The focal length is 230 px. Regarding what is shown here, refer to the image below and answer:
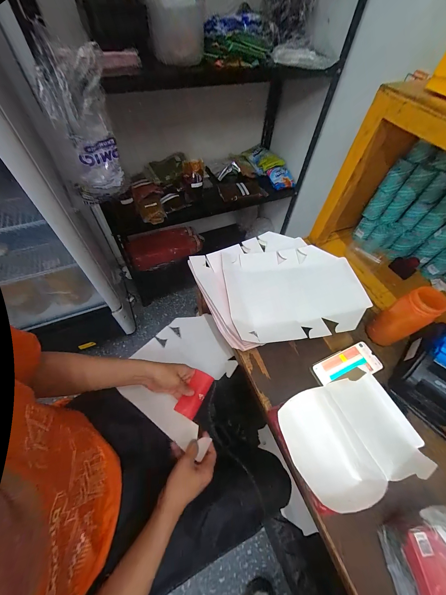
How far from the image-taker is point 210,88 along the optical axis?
88.3cm

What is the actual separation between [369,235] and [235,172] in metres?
0.887

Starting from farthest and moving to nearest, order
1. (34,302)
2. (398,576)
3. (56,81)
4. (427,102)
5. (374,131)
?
(34,302)
(56,81)
(374,131)
(427,102)
(398,576)

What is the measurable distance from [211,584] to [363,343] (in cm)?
108.4

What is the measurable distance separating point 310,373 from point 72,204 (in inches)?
39.07

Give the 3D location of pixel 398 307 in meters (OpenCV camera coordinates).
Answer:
(0.383, 0.021, 0.502)

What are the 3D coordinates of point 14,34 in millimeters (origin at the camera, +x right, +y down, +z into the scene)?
(-495, -625, 547)

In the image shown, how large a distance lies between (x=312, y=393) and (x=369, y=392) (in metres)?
0.131

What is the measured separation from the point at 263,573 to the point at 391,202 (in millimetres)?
1395

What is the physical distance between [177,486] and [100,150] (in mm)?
864

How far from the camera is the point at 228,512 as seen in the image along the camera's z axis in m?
0.470

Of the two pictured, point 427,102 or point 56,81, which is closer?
point 427,102

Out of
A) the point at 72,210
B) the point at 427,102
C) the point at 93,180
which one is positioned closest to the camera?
the point at 427,102

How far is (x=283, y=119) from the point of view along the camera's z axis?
1.287 meters

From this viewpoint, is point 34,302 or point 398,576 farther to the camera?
point 34,302

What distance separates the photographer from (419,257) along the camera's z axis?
0.703m

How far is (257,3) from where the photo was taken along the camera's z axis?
2.887 ft

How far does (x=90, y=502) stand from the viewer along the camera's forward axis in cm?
36.0

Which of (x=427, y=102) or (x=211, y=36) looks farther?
(x=211, y=36)

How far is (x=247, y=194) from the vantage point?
125.0 cm

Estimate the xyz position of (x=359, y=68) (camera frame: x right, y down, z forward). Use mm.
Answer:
(518, -865, 871)

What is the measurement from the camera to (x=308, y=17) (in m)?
0.838

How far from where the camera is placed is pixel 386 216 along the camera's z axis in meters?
0.707
